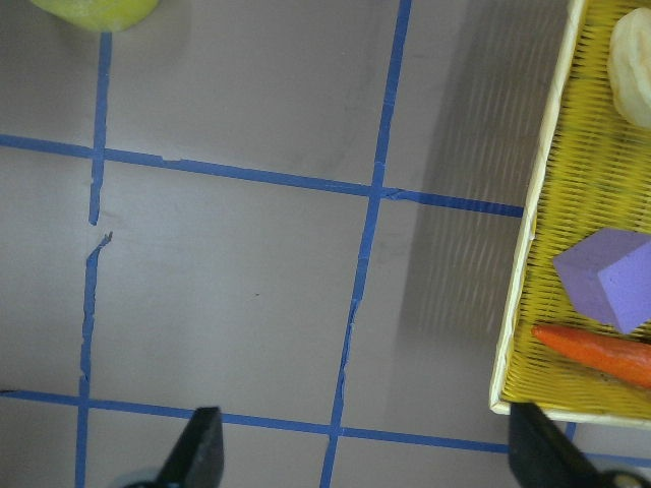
What distance separates point (x=27, y=315) from the camera?

Roughly 0.438 m.

Please tell me the depth of point (x=572, y=33) as seen from the camera.

Roughly 0.341 m.

Point (x=368, y=372): more than 0.6 m from the lens or not? (yes/no)

No.

From this vantage point, how far off is point (x=173, y=79)?

Roughly 0.401 m.

Estimate the distance from the camera to point (x=569, y=185).

Roughly 0.421 m.

What's the distance from my viewpoint to point (x=538, y=389)?

Roughly 0.410 m.

What's the distance to point (x=299, y=228) from the camera position?

Roughly 0.428 m.

